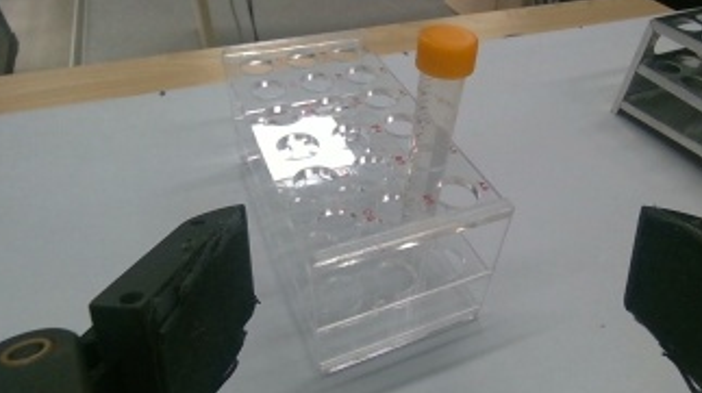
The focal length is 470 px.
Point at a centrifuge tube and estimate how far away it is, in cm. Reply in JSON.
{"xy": [446, 44], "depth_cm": 15.6}
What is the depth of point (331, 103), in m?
0.223
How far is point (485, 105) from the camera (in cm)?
35.9
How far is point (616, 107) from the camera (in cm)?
35.9
